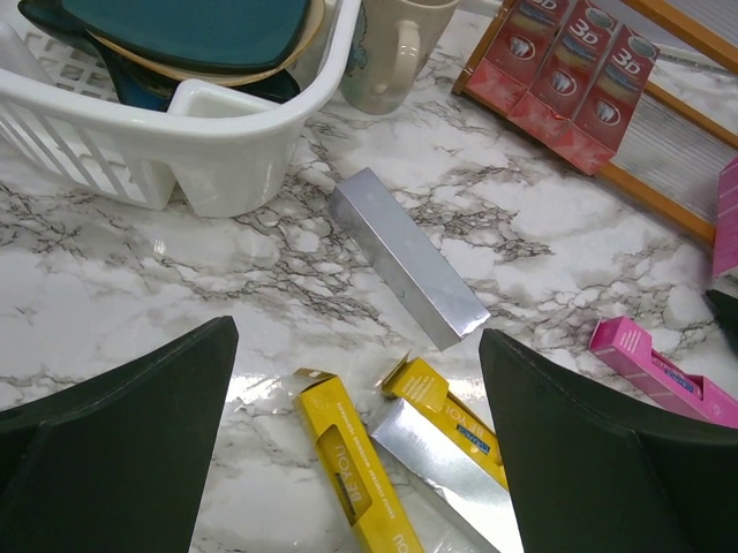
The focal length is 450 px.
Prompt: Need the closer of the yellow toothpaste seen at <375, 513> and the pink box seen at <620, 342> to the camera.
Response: The yellow toothpaste.

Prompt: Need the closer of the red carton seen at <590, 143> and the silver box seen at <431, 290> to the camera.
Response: The silver box.

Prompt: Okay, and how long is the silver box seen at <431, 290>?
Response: 165 millimetres.

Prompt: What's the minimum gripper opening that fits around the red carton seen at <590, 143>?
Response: 51 millimetres.

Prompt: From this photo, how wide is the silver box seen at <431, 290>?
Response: 53 millimetres.

